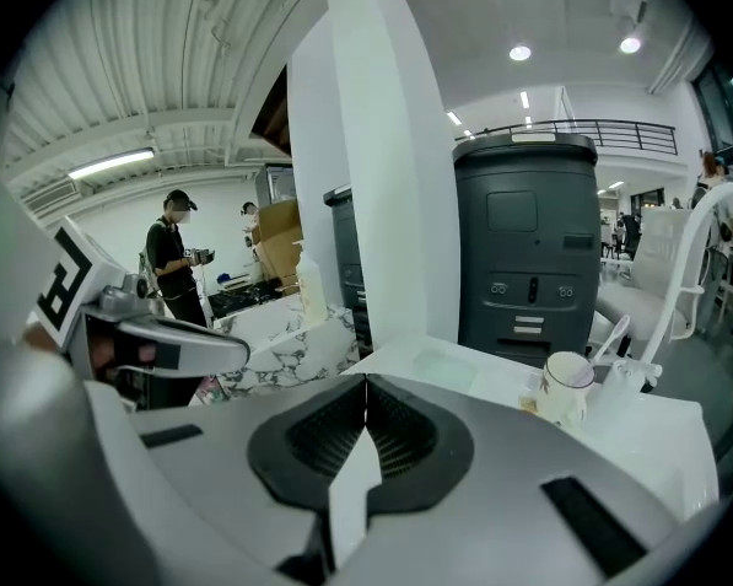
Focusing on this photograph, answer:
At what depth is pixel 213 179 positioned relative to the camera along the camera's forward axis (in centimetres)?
252.6

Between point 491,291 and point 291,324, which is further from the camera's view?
point 291,324

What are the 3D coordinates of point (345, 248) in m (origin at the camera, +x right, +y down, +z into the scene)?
(-0.122, -0.257, 1.052)

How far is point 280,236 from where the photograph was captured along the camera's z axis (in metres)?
1.254

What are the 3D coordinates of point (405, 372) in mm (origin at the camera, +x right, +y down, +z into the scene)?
(81, 166, 364)

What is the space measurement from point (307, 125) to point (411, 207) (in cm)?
128.7

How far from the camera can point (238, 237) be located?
3.042m

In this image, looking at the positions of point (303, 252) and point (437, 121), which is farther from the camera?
point (303, 252)

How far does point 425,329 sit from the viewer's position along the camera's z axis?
446 mm

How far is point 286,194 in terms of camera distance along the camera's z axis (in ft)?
5.913

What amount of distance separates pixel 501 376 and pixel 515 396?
45 mm

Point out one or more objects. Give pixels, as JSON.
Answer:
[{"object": "mug", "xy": [566, 387]}, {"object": "person", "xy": [172, 258]}]

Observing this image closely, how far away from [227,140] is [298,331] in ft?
9.491

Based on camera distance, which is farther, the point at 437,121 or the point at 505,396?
the point at 437,121

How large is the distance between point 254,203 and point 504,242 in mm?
4102

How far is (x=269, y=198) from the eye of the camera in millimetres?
1711

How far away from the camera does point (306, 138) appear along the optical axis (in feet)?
3.351

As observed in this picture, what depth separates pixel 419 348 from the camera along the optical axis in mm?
416
